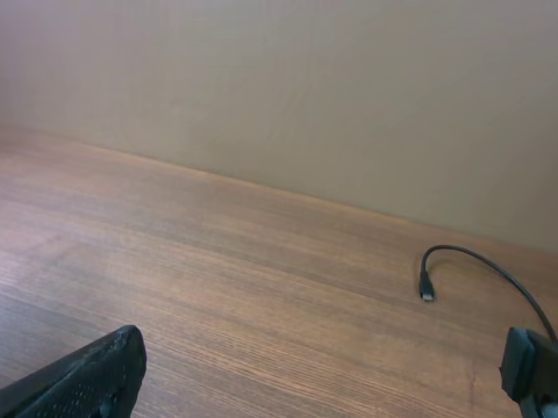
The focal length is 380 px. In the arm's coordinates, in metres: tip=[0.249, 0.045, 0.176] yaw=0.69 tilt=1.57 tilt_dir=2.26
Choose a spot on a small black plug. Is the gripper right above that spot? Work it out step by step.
Small black plug: at (424, 282)
Spot straight below the gripper: below the picture
Offset right in the picture ≈ 0.140 m
Offset up in the picture ≈ 0.308 m
Picture right, in the arm's axes = (cos(yaw), sin(yaw)) = (cos(0.69), sin(0.69)) = (0.771, 0.637)
Picture up, in the arm's axes = (-sin(yaw), cos(yaw)) = (-0.637, 0.771)
Move = offset right · picture right + offset up · picture up = 0.140 · (0.771, 0.637) + 0.308 · (-0.637, 0.771) = (-0.088, 0.327) m
New position = tip + move = (0.249, 0.045) + (-0.088, 0.327) = (0.161, 0.372) m
Length of the move = √((-0.088)² + 0.327²) = 0.339 m
Lined up (within 0.02 m)? 0.339 ≥ 0.02, so no
